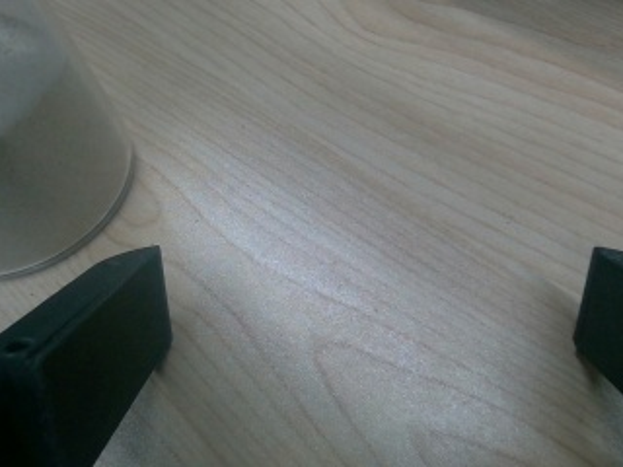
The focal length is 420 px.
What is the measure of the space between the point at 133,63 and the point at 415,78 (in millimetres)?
87

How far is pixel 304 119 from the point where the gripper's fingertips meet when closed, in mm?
45

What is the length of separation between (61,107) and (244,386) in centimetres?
6.6

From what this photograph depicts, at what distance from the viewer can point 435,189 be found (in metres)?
0.107

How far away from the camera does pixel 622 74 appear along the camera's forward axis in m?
0.122

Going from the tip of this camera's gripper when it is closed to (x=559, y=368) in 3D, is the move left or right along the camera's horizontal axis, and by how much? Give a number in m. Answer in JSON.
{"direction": "right", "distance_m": 0.037}

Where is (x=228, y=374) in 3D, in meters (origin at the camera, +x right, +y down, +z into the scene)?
(-0.017, 0.030, 0.089)

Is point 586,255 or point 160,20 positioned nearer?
point 586,255

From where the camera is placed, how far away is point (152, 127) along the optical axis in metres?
0.121

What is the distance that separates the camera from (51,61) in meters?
0.081

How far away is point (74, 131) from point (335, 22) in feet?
0.294

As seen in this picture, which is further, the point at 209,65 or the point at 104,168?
the point at 209,65

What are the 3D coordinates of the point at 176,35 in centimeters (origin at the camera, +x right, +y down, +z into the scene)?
(-4.4, -6.4, 13.9)

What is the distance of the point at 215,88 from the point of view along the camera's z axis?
0.417ft

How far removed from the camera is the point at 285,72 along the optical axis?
12.9cm

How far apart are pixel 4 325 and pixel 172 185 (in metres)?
0.049

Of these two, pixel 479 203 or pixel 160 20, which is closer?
pixel 479 203

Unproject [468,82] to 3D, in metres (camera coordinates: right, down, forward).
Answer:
(0.047, -0.045, 0.124)

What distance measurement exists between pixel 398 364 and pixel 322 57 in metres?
0.094

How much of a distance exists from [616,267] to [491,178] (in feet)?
0.143

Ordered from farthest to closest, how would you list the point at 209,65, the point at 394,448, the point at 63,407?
the point at 209,65 → the point at 394,448 → the point at 63,407

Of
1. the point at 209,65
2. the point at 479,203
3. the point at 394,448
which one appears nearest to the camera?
the point at 394,448

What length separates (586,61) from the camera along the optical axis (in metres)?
0.126

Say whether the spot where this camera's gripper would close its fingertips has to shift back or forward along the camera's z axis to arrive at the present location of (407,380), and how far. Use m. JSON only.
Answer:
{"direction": "back", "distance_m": 0.025}

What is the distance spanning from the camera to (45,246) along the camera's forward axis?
3.85 inches

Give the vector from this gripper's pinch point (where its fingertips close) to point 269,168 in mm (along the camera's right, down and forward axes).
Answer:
(-26, -26, 1)

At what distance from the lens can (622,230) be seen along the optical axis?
9.9 cm
